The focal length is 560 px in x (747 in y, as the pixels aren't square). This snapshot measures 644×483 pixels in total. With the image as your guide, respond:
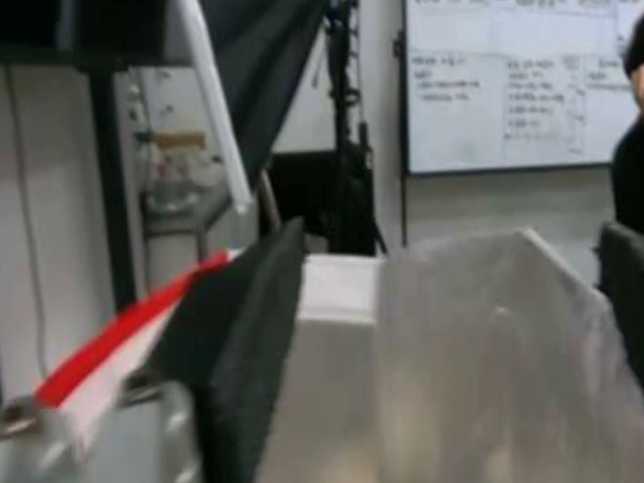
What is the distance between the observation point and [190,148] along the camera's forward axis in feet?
8.36

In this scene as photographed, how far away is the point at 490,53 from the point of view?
2295mm

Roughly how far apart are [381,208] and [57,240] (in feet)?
5.38

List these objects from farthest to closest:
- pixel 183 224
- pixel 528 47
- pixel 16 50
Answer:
pixel 528 47
pixel 183 224
pixel 16 50

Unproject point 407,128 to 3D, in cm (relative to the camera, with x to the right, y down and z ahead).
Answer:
(37.0, -36.5, 237.7)

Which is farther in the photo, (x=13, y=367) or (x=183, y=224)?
(x=183, y=224)

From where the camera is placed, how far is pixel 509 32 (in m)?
2.27

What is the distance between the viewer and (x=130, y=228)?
4.429 ft

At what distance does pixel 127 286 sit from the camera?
1.36 m

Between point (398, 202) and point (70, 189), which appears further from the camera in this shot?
point (398, 202)

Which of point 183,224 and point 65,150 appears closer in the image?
point 65,150

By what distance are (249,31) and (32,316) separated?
1.827 feet

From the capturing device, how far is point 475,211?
2577mm

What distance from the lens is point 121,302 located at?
53.59 inches

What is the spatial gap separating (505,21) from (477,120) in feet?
1.09

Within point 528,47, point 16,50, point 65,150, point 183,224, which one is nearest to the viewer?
point 16,50

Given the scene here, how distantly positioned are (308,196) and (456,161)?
2.322 feet

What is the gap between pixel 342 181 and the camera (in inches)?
74.45

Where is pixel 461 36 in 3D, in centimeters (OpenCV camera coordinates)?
(58.8, -65.0, 229.2)

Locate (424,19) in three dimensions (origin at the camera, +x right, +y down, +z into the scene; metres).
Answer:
(0.431, -0.699, 2.295)

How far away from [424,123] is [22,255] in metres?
1.71

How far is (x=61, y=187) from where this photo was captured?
1.12 m

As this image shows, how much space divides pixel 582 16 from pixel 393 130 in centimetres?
89.2
